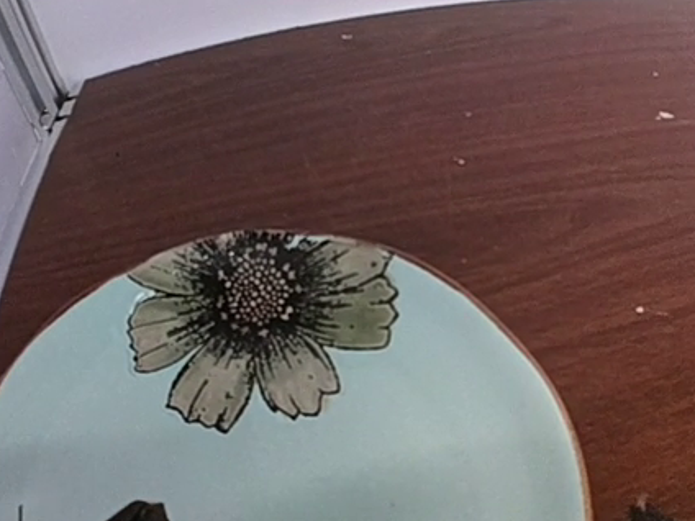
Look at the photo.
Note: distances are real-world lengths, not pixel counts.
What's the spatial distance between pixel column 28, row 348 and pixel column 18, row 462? around 4.4 cm
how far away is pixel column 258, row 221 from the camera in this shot around 24.4 cm
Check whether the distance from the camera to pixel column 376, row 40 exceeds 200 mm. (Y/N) Y
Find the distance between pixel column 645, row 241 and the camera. around 20.7 cm
